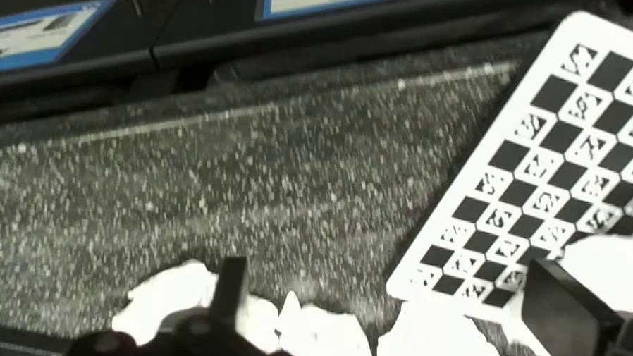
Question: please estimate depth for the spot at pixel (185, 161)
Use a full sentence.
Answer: Measured from the camera, the spot at pixel (185, 161) is 11.8 inches away.

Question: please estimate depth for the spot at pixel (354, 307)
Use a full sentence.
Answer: Measured from the camera, the spot at pixel (354, 307) is 14.9 inches away.

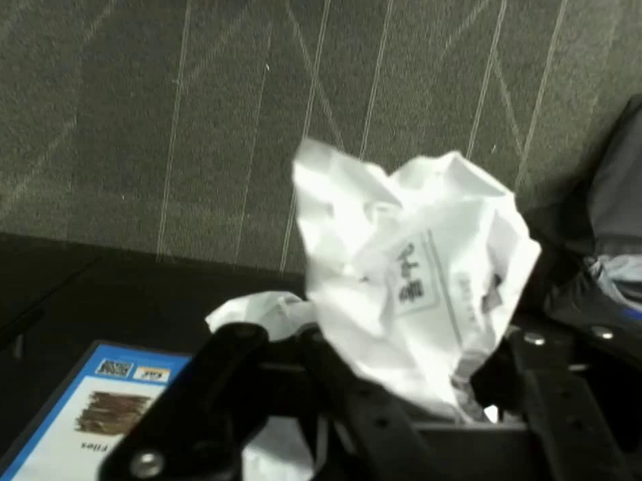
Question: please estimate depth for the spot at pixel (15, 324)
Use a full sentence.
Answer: Measured from the camera, the spot at pixel (15, 324) is 17.3 inches away.

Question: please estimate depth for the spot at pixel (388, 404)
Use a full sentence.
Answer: Measured from the camera, the spot at pixel (388, 404) is 3.7 inches away.

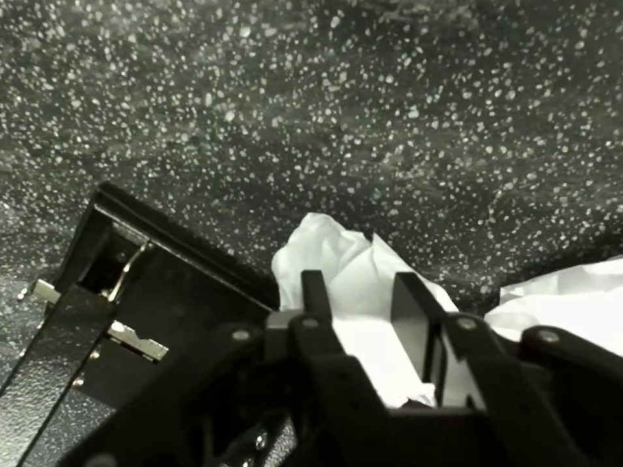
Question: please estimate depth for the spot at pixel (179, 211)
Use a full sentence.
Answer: Measured from the camera, the spot at pixel (179, 211) is 8.4 inches away.

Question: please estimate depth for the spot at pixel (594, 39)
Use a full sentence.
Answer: Measured from the camera, the spot at pixel (594, 39) is 6.2 inches away.

